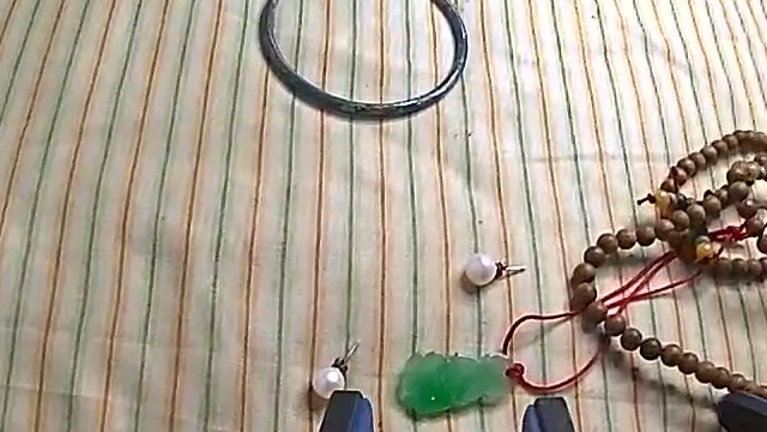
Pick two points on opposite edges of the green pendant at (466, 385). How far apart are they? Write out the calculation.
Actual size: about 3.1 cm
Edge pixels: (397, 385), (509, 385)
Size in pixels = 509 - 397 = 112 px
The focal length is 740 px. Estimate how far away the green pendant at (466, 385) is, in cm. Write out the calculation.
Depth = focal length * actual size / size in pixels = 740 * 3.1 / 112 = 20.5 cm
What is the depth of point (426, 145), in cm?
23.1
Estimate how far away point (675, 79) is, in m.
0.27
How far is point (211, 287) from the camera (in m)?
0.19
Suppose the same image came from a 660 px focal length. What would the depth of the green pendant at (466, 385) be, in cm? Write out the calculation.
Depth = focal length * actual size / size in pixels = 660 * 3.1 / 112 = 18.3 cm
